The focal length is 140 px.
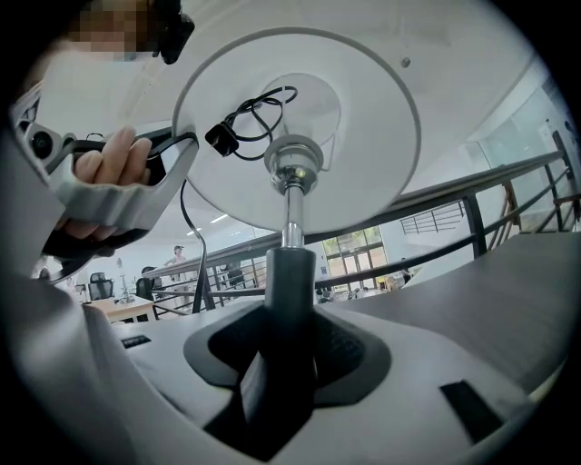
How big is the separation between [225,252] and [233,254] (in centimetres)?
6.2

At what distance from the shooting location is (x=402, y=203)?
39.0 centimetres

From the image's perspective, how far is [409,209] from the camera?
0.38 meters

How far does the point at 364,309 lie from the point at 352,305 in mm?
45

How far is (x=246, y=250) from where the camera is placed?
59.5 cm

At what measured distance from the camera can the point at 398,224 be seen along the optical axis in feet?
16.81

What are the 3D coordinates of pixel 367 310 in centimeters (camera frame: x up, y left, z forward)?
(-18.6, -18.5, 28.4)

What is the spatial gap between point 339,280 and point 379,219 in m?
0.27

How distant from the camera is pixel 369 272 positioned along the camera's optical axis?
458 mm

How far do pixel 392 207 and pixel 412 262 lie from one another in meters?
0.22

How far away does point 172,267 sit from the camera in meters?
0.91

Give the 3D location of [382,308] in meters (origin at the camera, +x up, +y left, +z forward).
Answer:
(-0.176, -0.216, 0.266)

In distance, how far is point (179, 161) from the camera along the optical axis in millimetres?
80

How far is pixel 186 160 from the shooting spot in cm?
8.8

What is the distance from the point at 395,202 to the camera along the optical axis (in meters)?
0.40

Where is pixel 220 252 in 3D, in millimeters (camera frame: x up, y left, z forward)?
(-101, 379, 679)
